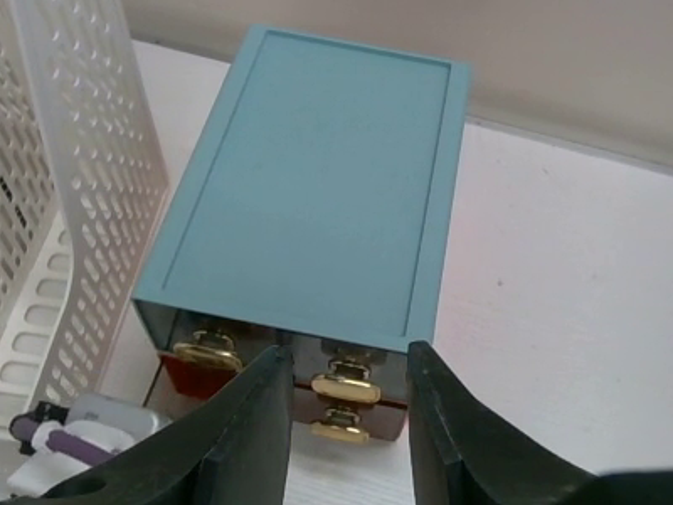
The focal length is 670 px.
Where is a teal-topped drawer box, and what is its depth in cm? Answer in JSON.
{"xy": [305, 231], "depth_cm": 38.5}
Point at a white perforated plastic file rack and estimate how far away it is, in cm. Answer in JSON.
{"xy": [73, 224], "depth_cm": 40.8}
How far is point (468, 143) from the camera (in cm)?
62.7
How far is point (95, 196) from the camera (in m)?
0.432
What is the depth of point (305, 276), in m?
0.368
